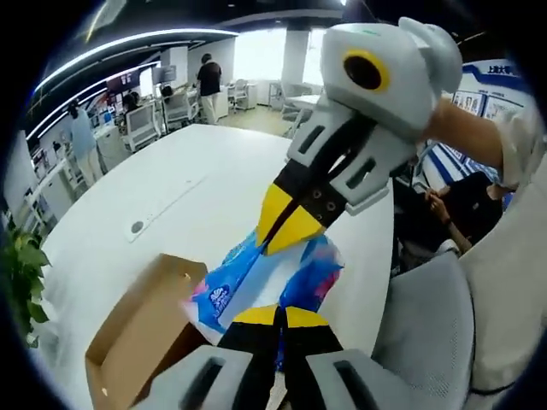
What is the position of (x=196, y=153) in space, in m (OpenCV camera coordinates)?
(-0.349, -0.283, 0.636)

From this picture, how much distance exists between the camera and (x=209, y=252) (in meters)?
0.344

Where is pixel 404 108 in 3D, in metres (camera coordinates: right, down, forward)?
(0.067, -0.063, 0.066)

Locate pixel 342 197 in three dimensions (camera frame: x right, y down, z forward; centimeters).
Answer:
(3.7, -1.5, 10.7)

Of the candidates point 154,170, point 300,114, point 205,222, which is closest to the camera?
point 205,222

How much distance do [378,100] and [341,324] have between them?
31.5 centimetres

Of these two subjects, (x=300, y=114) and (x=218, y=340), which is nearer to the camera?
(x=218, y=340)

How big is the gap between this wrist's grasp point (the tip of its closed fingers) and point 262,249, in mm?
33

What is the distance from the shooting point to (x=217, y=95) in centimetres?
264.2

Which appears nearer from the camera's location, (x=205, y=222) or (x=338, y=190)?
(x=338, y=190)

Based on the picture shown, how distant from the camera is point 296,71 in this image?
3.066 metres

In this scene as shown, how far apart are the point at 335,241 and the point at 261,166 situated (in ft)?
1.158

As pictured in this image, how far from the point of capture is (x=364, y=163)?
10.3 cm

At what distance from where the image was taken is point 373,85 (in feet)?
0.220

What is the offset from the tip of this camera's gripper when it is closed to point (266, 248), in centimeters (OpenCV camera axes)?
(-0.9, -3.2, 0.6)

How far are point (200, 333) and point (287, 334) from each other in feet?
0.639

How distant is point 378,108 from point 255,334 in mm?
140

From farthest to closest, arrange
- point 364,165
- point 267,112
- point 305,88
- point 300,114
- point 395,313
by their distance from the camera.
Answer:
point 267,112, point 305,88, point 300,114, point 395,313, point 364,165

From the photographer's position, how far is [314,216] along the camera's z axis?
11.1 cm

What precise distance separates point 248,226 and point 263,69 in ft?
15.632

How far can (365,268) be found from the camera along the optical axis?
345mm

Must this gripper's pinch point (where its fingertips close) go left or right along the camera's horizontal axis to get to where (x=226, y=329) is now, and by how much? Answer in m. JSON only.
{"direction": "left", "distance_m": 0.036}

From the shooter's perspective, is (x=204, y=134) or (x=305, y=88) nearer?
(x=204, y=134)

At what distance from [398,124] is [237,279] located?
149 mm

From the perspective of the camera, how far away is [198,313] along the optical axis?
10.9 cm

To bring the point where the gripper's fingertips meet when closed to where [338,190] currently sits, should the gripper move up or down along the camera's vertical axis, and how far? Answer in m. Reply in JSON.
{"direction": "up", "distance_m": 0.070}

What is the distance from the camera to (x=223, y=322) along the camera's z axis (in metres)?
0.107
